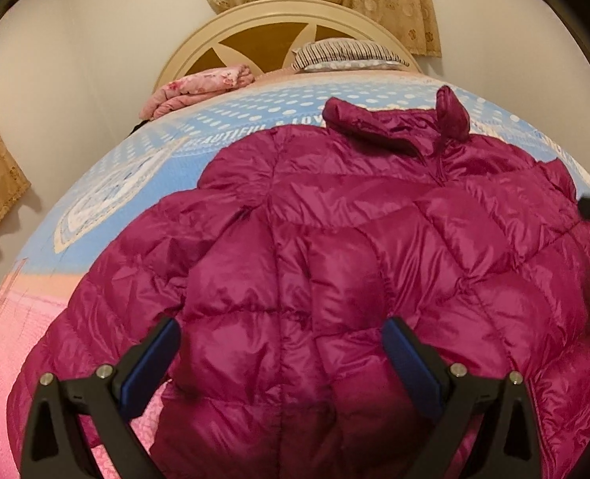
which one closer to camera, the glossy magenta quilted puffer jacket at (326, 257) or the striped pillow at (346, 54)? glossy magenta quilted puffer jacket
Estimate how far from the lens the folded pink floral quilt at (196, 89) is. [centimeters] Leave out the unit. 88.1
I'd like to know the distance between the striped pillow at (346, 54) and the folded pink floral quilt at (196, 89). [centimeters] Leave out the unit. 76.1
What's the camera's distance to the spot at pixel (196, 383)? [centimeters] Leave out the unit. 9.2
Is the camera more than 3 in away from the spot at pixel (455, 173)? Yes
